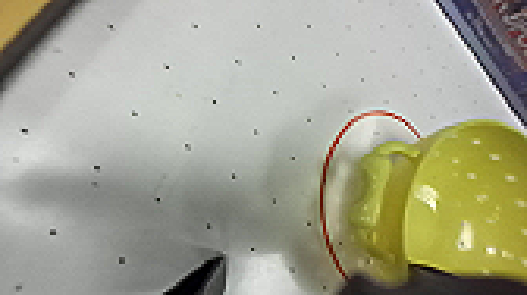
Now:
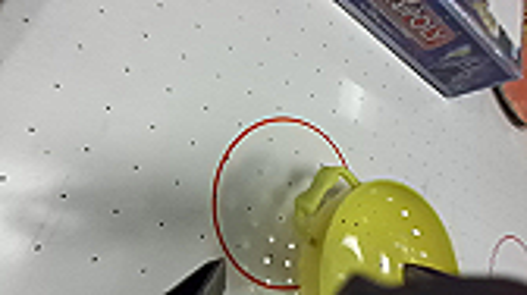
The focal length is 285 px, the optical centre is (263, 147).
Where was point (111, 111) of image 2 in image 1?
[241, 67]
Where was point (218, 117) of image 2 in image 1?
[333, 98]
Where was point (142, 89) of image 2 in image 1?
[271, 51]
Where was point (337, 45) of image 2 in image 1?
[438, 51]
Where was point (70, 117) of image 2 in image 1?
[204, 64]
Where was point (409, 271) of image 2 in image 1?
on the gripper
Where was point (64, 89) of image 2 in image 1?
[202, 33]
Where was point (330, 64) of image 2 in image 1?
[432, 69]
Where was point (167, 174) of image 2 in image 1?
[284, 146]
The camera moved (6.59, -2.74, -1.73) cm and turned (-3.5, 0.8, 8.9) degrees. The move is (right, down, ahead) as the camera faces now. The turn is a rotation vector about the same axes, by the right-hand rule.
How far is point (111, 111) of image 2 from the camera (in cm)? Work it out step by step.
Match in image 1: (241, 67)
Lens distortion: small
With the camera's turn undone = (241, 67) rotated by (3.5, -0.8, -8.9) degrees = (223, 53)
Shift in x = 223 - 111 = 112 px
Pixels from centre = 223 - 263 = -40 px
Depth = (focal length × move right - pixels from centre × move ahead) / shift = (285 × 6.59 - (-40) × (-1.73)) / 112 = (1878.15 - 69.2) / 112 = 1808.95 / 112 = 16.2 cm
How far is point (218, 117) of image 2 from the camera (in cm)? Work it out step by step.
Match in image 1: (333, 98)
Lens distortion: small
With the camera's turn undone = (333, 98) rotated by (3.5, -0.8, -8.9) degrees = (320, 70)
Shift in x = 320 - 218 = 102 px
Pixels from centre = 320 - 263 = 57 px
Depth = (focal length × move right - pixels from centre × move ahead) / shift = (285 × 6.59 - 57 × (-1.73)) / 102 = (1878.15 - (-98.61)) / 102 = 1976.76 / 102 = 19.4 cm
